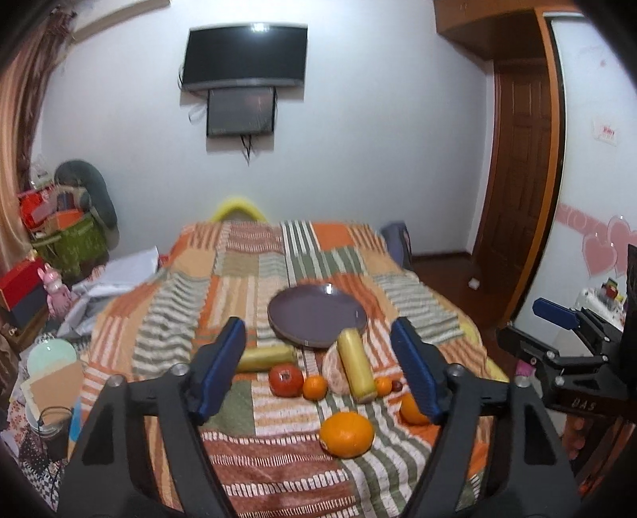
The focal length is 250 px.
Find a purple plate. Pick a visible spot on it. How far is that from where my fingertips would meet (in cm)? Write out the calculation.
Where the fingertips would meet: pixel (318, 320), depth ≈ 13.1 cm
Purple plate: pixel (310, 315), depth ≈ 47.3 cm
Ahead = object depth - fingertip depth = 47.3 - 13.1 = 34.2 cm
Right of the fingertips ≈ -1.6 cm
Down from the fingertips ≈ 8.1 cm
Straight-line distance = sqrt(ahead^2 + right^2 + down^2) = sqrt(34.2^2 + (-1.6)^2 + 8.1^2) = 35.2 cm
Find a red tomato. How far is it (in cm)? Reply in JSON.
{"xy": [286, 376], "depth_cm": 29.8}
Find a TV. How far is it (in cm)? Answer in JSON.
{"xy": [253, 54], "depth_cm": 100.6}
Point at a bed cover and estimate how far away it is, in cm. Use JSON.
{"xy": [222, 270], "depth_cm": 59.2}
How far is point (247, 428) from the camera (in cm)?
24.3
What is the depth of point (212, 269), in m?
0.589
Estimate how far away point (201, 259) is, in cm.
60.7
